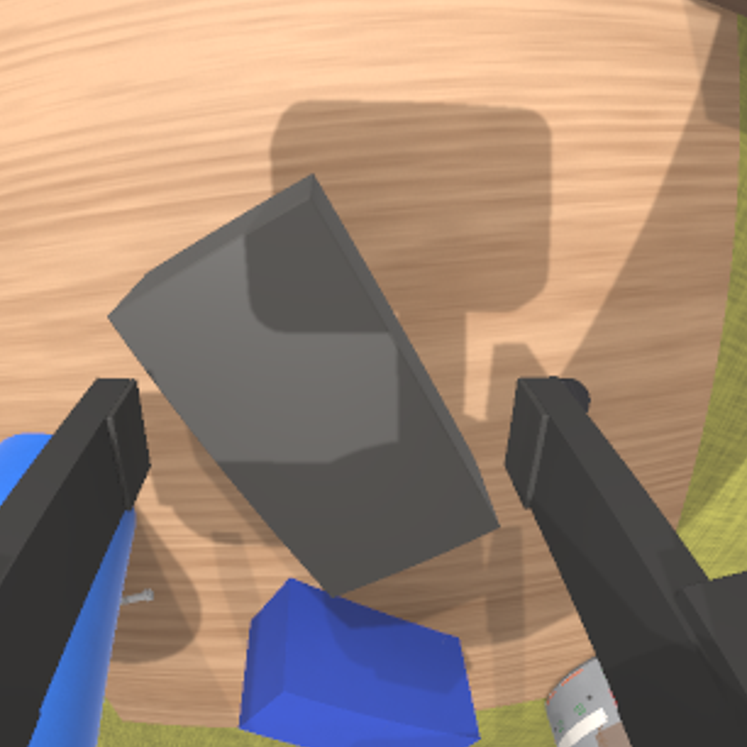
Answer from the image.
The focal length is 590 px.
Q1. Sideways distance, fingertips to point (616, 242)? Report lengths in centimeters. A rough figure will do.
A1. Estimate: 8 centimeters right.

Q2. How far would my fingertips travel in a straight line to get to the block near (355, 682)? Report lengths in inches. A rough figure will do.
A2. The block near (355, 682) is 4 inches away.

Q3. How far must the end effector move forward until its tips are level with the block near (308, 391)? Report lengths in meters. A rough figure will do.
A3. Roughly 0.01 meters ahead of the tips.

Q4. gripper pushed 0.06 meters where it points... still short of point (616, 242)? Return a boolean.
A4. false

